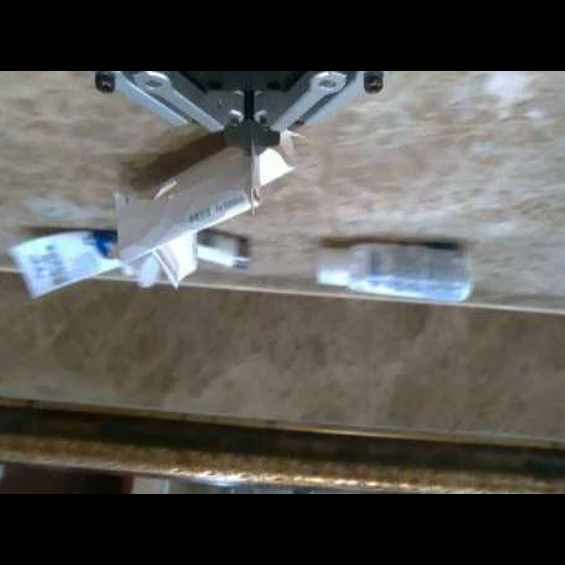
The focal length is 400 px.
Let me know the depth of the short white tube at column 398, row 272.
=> 36.1 centimeters
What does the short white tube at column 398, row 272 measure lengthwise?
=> 13.6 centimeters
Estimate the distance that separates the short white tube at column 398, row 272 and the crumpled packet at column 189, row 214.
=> 19.6 centimeters
